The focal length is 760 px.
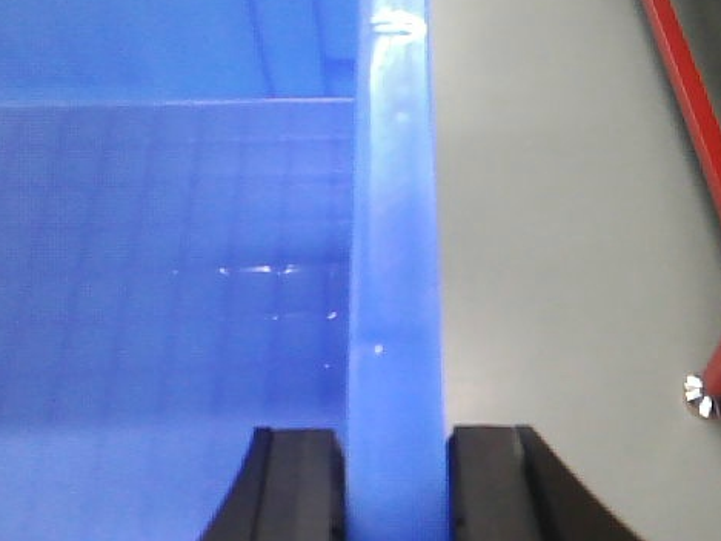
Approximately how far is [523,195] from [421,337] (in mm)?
1427

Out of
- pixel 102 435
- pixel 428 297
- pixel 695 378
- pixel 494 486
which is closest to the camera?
pixel 494 486

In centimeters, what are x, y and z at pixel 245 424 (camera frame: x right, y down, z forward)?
(-4.3, 5.7, 28.3)

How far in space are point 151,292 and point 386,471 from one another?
0.701ft

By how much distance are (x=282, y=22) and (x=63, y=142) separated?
11.2 centimetres

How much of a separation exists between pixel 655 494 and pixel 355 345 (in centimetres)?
122.4

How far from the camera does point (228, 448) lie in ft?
0.903

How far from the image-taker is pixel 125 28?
314 millimetres

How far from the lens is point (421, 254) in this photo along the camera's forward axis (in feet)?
0.442

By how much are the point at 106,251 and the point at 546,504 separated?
0.259 metres

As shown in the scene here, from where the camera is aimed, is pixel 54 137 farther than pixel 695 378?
No

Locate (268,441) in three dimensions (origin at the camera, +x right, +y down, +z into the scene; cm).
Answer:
(-1.3, 2.4, 10.6)

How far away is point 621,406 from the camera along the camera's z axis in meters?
1.278

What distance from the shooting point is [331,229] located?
32.5 cm

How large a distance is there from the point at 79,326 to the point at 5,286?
0.044 metres

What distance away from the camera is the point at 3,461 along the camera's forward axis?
0.287m

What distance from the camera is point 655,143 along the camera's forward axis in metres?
1.568

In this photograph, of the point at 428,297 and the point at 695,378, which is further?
the point at 695,378

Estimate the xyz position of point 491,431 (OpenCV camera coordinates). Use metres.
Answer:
(0.019, 0.023, 0.108)

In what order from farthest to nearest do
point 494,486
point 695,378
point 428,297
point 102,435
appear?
point 695,378 > point 102,435 > point 428,297 > point 494,486

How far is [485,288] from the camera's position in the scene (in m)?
1.424

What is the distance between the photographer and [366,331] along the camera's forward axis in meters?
0.126
